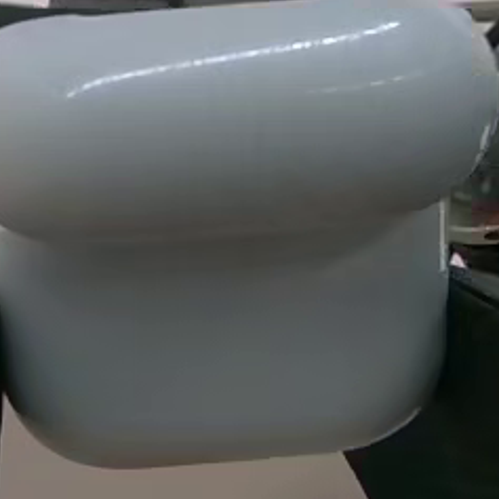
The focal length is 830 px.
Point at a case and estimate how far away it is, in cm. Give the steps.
Position in the image: (220, 257)
Edges: (211, 6), (249, 459)
Size in pixels = √((249 - 211)² + (459 - 6)²) = 455 px
Actual size ≈ 4.9 cm
Depth = focal length · actual size / size in pixels = 830 · 4.9 / 455 = 8.9 cm
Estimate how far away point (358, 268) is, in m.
0.088
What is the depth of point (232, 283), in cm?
8.8
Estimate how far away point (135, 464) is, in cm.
9.5
